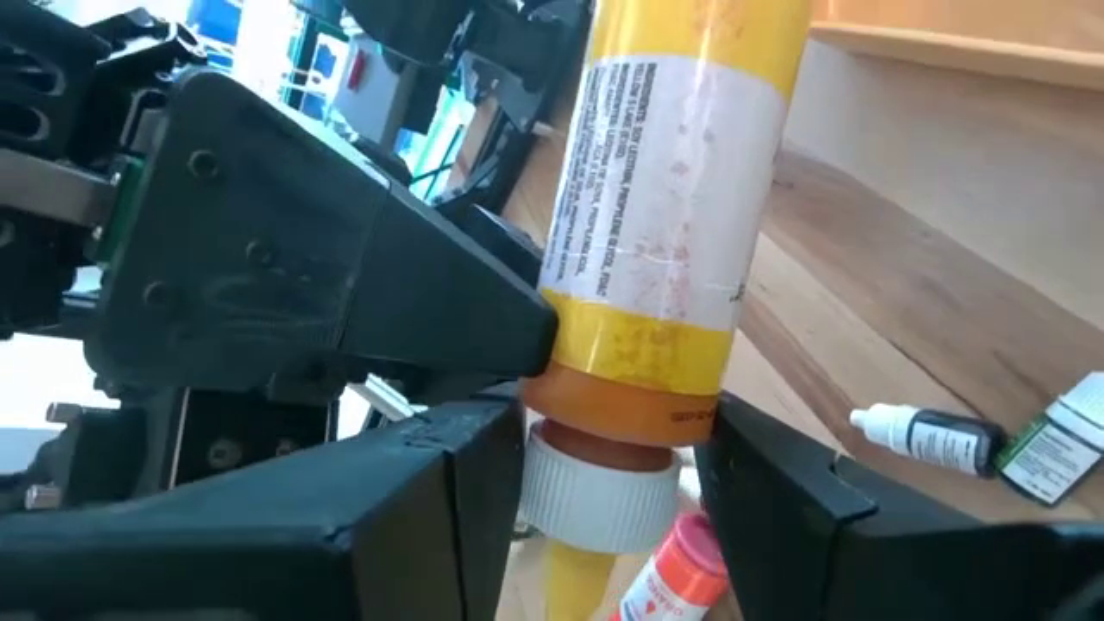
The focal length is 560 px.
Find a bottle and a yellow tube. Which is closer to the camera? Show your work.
Bottle: at (949, 440), depth ≈ 18.4 cm
Yellow tube: at (577, 568), depth ≈ 9.5 cm
Comparison: 9.5 < 18.4
Closer: yellow tube
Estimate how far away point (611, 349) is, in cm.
8.2
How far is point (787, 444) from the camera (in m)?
0.077
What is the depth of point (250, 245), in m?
0.093
